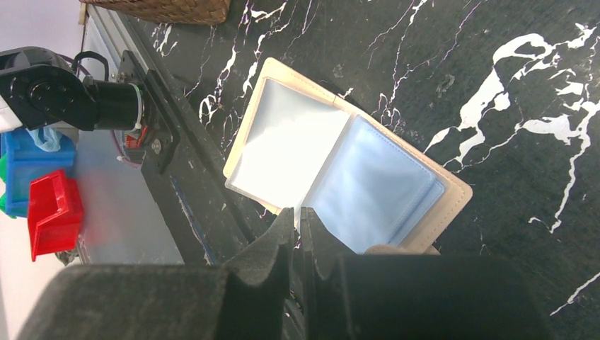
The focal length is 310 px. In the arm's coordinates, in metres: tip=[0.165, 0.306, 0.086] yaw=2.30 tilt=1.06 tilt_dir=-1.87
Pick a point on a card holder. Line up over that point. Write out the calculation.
Card holder: at (376, 190)
Where the gripper would land: (354, 198)
Offset right in the picture ~ 0.015 m
Offset up in the picture ~ 0.005 m
Picture right, in the arm's axes = (cos(yaw), sin(yaw)) = (cos(2.30), sin(2.30)) = (-0.666, 0.746)
Picture up, in the arm's axes = (-sin(yaw), cos(yaw)) = (-0.746, -0.666)
Move = offset right * picture right + offset up * picture up = 0.015 * (-0.666, 0.746) + 0.005 * (-0.746, -0.666) = (-0.014, 0.008) m
Target = tip + move = (0.165, 0.306) + (-0.014, 0.008) = (0.151, 0.314) m
Distance to move = sqrt((-0.014)**2 + 0.008**2) = 0.016 m
Lined up before moving (within 0.02 m)? 0.016 < 0.02, so yes
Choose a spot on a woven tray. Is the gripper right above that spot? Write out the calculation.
Woven tray: at (205, 15)
Where the gripper would land: (354, 198)
Offset right in the picture ~ -0.149 m
Offset up in the picture ~ 0.159 m
Picture right, in the arm's axes = (cos(yaw), sin(yaw)) = (cos(2.30), sin(2.30)) = (-0.666, 0.746)
Picture up, in the arm's axes = (-sin(yaw), cos(yaw)) = (-0.746, -0.666)
Move = offset right * picture right + offset up * picture up = -0.149 * (-0.666, 0.746) + 0.159 * (-0.746, -0.666) = (-0.019, -0.217) m
Target = tip + move = (0.165, 0.306) + (-0.019, -0.217) = (0.146, 0.089) m
Distance to move = sqrt((-0.019)**2 + (-0.217)**2) = 0.218 m
Lined up (within 0.02 m)? 0.218 >= 0.02, so no
